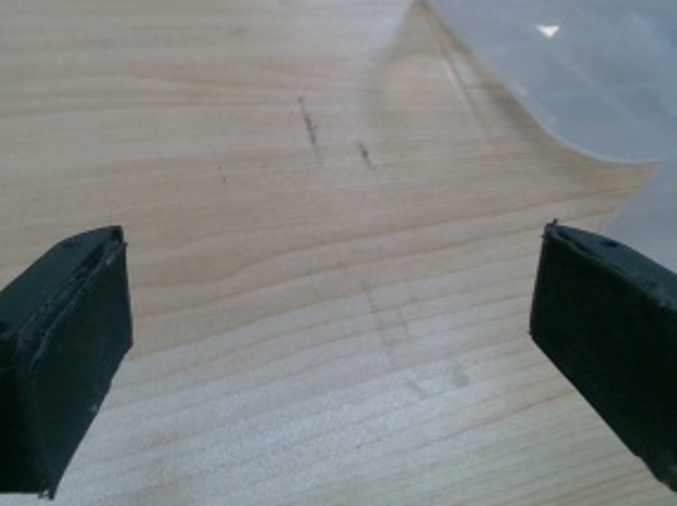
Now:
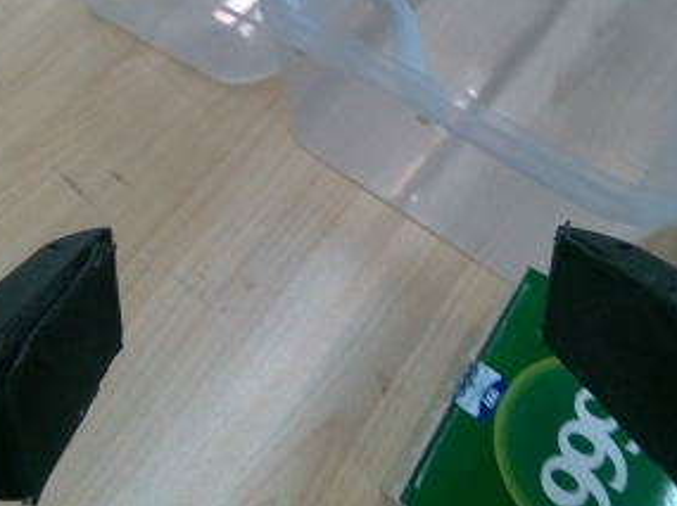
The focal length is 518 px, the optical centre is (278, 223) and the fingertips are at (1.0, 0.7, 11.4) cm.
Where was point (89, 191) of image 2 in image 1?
[323, 144]
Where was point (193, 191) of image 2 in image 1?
[442, 222]
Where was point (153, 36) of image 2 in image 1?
[482, 52]
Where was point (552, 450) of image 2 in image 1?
out of view
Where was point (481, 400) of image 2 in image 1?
out of view
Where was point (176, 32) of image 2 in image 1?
[510, 66]
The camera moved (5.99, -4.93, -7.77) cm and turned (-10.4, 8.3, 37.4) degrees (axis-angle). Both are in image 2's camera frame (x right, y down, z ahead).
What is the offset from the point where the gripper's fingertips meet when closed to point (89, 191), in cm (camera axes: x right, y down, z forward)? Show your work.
Match in image 1: (323, 144)
Lens distortion: small
Without the rotation = (323, 144) rotated by (10.4, -8.3, -37.4) degrees = (162, 62)
Disparity in y = 62 − 191 = -129 px
Pixels from centre = 62 − 223 = -161 px
Depth = (focal length × move down − pixels from centre × move ahead) ÷ disparity = (518 × (-4.93) − (-161) × (-7.77)) ÷ (-129) = (-2553.74 − 1250.97) ÷ (-129) = -3804.71 ÷ (-129) = 29.5 cm
Right of the camera = (x − centre x) × depth ÷ focal length = (89 − 278) × 29.5 ÷ 518 = -10.8 cm
Down from the camera = (y − centre y) × depth ÷ focal length = (191 − 223) × 29.5 ÷ 518 = -1.8 cm
Offset = (right, down, depth) − fingertips = (-10.8, -1.8, 29.5) − (1.0, 0.7, 11.4) = (-11.8, -2.5, 18.1) cm
If I closed now, would that point be between the fingertips? no
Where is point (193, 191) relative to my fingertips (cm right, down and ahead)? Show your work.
Match in image 1: (442, 222)
Lens distortion: small
Without the rotation = (442, 222) rotated by (10.4, -8.3, -37.4) degrees = (308, 58)
Disparity in y = 58 − 191 = -133 px
Pixels from centre = 58 − 223 = -165 px
Depth = (focal length × move down − pixels from centre × move ahead) ÷ disparity = (518 × (-4.93) − (-165) × (-7.77)) ÷ (-133) = (-2553.74 − 1282.05) ÷ (-133) = -3835.79 ÷ (-133) = 28.8 cm
Right of the camera = (x − centre x) × depth ÷ focal length = (193 − 278) × 28.8 ÷ 518 = -4.7 cm
Down from the camera = (y − centre y) × depth ÷ focal length = (191 − 223) × 28.8 ÷ 518 = -1.8 cm
Offset = (right, down, depth) − fingertips = (-4.7, -1.8, 28.8) − (1.0, 0.7, 11.4) = (-5.7, -2.5, 17.4) cm
If I closed now, would that point be between the fingertips? no
